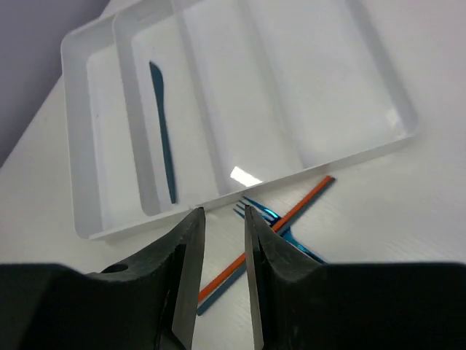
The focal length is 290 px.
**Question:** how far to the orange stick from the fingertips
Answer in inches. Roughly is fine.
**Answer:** 6 in

